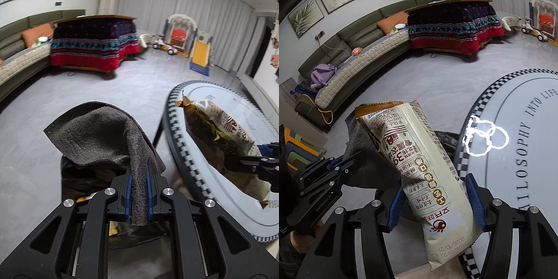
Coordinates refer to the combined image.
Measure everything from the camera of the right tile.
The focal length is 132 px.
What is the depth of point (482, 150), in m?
0.25
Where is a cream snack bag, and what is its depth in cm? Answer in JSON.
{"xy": [420, 174], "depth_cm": 9.0}
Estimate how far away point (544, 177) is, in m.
0.19
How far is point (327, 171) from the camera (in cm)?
13.4
